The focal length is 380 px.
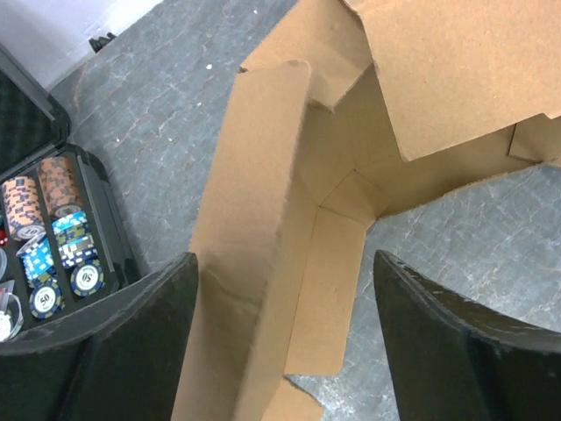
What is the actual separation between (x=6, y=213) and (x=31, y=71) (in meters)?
0.24

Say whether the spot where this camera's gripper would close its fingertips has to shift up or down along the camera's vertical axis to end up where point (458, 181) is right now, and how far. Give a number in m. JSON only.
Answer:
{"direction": "up", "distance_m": 0.050}

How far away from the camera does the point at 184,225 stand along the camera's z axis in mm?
459

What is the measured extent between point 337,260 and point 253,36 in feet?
1.04

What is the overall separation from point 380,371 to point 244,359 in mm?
276

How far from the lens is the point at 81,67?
0.56 metres

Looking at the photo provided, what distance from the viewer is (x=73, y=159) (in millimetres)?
462

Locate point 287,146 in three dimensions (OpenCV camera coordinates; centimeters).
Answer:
(0.3, -2.6, 15.4)

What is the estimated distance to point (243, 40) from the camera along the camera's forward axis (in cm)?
50.4

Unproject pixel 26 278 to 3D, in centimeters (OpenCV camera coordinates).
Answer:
(-28.8, 7.7, 43.2)

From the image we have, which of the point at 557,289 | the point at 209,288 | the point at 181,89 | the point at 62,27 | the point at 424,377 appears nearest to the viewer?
the point at 424,377

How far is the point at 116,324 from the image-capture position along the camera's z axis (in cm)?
8.0

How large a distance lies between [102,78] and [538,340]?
0.61 m

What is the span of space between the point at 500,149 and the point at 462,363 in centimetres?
37.2

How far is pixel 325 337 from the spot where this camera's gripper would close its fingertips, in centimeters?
25.5

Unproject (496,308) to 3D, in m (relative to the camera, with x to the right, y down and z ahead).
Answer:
(0.207, 0.094, 0.355)

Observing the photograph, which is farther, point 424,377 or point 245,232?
point 245,232

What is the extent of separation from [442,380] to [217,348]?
0.09 metres

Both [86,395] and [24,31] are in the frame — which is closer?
[86,395]

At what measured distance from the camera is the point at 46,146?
18.58 inches

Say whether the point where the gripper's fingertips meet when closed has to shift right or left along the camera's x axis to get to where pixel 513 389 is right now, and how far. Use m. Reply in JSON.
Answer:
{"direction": "right", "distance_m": 0.034}

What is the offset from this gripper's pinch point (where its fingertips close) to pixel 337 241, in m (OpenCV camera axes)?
(0.057, 0.013, 0.239)

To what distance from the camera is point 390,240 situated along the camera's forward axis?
0.40 m

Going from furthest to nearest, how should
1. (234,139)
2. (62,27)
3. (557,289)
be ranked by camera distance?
(62,27) → (557,289) → (234,139)

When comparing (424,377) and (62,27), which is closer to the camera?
(424,377)

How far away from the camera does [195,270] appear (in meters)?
0.14

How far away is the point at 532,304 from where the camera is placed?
34.8 cm
